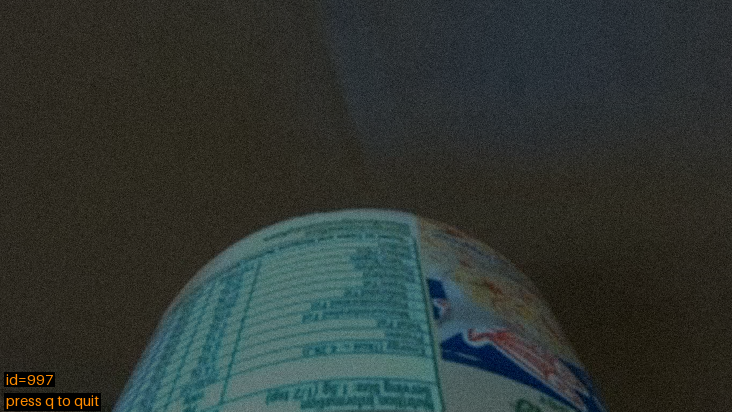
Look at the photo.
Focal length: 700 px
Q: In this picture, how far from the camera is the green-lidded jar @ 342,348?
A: approx. 7.2 cm
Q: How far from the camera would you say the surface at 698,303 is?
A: approx. 19.0 cm
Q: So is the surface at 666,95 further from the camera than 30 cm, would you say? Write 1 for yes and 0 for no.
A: 0
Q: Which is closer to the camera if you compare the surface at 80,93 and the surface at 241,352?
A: the surface at 241,352
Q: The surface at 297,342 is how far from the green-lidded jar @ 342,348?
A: approx. 0.5 cm
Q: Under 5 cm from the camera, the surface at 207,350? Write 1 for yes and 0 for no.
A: 0
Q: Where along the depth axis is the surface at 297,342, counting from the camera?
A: approx. 7.4 cm
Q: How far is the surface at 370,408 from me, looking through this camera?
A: approx. 6.5 cm
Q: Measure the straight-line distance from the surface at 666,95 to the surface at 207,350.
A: approx. 12.4 cm
